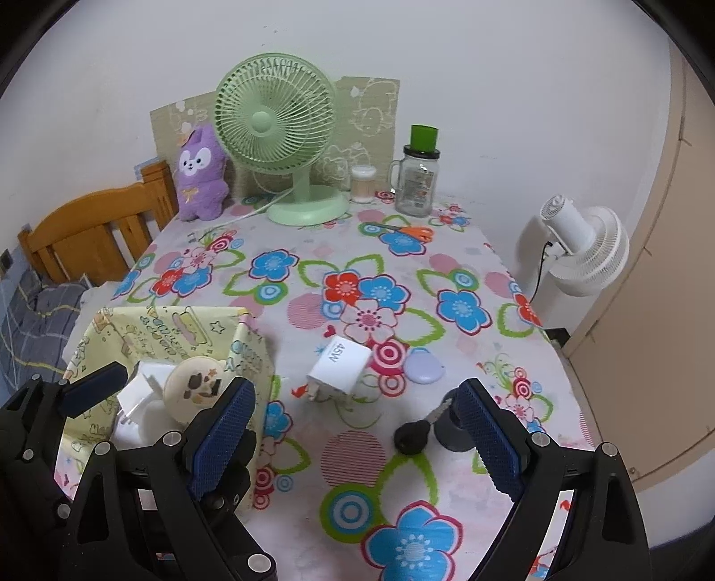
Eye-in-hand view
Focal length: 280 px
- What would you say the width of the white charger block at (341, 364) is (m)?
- ~0.043m
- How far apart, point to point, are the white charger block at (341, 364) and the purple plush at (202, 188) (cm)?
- ~48.9cm
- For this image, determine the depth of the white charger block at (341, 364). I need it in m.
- ~0.264m
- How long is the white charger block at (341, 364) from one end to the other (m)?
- ~0.061m
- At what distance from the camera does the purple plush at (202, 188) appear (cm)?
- ~48.3cm
